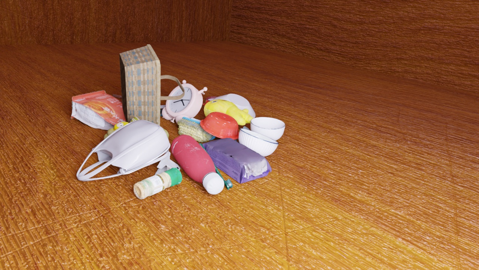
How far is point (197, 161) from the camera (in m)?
0.82
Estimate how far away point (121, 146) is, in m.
0.81
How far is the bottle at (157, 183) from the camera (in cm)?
78.3
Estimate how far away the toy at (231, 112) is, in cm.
120.1
